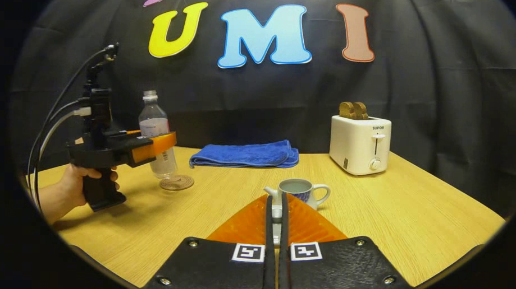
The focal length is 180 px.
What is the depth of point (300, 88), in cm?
64.0
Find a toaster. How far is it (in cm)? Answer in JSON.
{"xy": [361, 143], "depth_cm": 41.0}
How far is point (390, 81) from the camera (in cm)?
62.1
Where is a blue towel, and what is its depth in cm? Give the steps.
Position in the image: (246, 155)
Edges: (195, 154), (298, 154)
Size in the image = 298 - 195 = 103 px
Physical size ~ 35.1 cm
Distance = focal length * physical size / size in the image = 180 * 35.1 / 103 = 61.3 cm
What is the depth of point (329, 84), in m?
0.635
